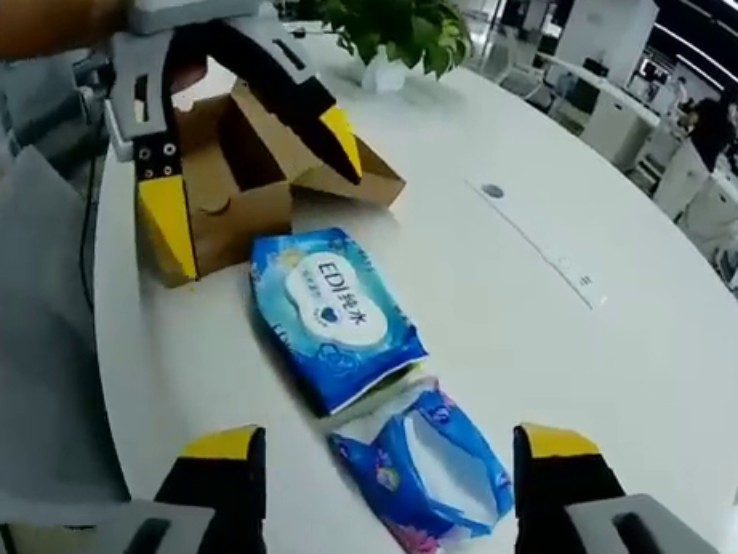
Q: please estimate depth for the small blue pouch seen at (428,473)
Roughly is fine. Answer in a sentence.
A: The camera sees the small blue pouch seen at (428,473) at a depth of 199 millimetres.
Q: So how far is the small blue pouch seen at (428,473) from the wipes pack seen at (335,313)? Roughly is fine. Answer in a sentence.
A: The actual distance between the small blue pouch seen at (428,473) and the wipes pack seen at (335,313) is close to 150 millimetres.
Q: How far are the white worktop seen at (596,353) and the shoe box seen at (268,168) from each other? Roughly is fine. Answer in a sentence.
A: The segment joining the white worktop seen at (596,353) and the shoe box seen at (268,168) has a length of 454 millimetres.
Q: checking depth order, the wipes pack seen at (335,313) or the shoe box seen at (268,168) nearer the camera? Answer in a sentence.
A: Out of the wipes pack seen at (335,313) and the shoe box seen at (268,168), closest to the camera is the wipes pack.
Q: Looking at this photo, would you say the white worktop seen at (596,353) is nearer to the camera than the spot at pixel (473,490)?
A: Nope
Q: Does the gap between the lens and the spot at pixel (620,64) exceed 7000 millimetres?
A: Nope
